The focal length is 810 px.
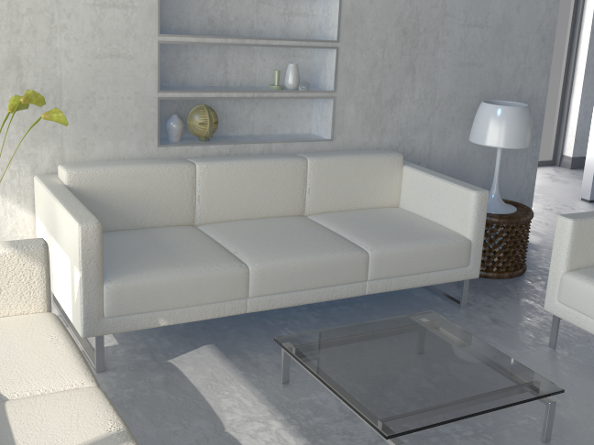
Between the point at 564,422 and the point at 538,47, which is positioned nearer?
the point at 564,422

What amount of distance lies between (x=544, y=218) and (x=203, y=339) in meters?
3.11

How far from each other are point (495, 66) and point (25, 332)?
3.13 metres

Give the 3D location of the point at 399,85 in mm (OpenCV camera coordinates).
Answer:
(552, -739, 4369)

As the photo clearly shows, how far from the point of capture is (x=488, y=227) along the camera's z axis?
14.0ft

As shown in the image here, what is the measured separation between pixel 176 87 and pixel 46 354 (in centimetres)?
190

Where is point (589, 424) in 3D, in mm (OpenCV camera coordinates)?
(1060, 733, 2860)

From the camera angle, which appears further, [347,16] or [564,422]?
[347,16]

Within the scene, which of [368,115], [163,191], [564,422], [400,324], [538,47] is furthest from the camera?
[538,47]

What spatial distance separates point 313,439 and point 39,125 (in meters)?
1.84

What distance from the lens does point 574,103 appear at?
733 cm

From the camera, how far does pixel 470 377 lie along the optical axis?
277 cm

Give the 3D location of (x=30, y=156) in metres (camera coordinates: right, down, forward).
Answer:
(-1.14, -0.28, 3.60)

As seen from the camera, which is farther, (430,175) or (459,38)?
(459,38)

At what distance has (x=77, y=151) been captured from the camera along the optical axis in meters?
3.69

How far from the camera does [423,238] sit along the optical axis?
146 inches

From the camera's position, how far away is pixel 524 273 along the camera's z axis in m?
4.46

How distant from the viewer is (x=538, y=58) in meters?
4.77

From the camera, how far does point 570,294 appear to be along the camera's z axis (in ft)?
10.9

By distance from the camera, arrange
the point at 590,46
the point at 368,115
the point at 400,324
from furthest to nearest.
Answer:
the point at 590,46, the point at 368,115, the point at 400,324

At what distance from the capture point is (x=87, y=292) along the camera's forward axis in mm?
3004

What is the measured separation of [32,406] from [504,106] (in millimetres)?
2916

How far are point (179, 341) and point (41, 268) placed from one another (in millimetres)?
861
